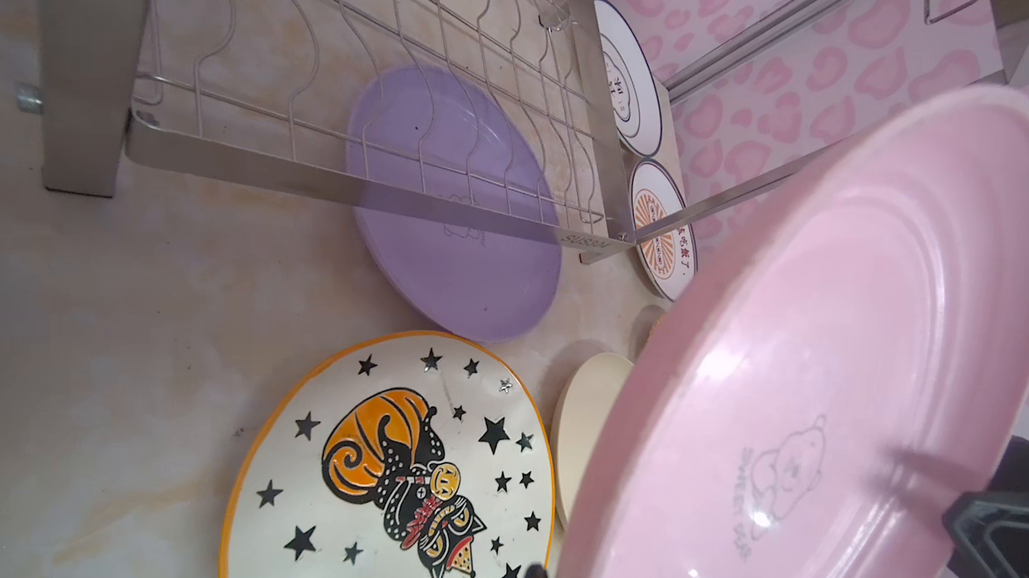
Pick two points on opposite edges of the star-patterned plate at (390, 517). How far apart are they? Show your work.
Physical size ≈ 21.2 cm
Edges: (224, 528), (551, 528)
Apparent size = 551 - 224 = 327 px
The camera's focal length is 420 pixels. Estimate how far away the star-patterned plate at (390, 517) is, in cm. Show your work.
Distance from the camera = focal length × physical size / apparent size = 420 × 21.2 / 327 = 27.2 cm
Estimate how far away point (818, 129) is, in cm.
67.5
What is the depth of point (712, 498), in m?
0.121
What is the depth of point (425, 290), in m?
0.298
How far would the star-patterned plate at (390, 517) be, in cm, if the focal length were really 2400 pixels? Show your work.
Distance from the camera = focal length × physical size / apparent size = 2400 × 21.2 / 327 = 155.6 cm
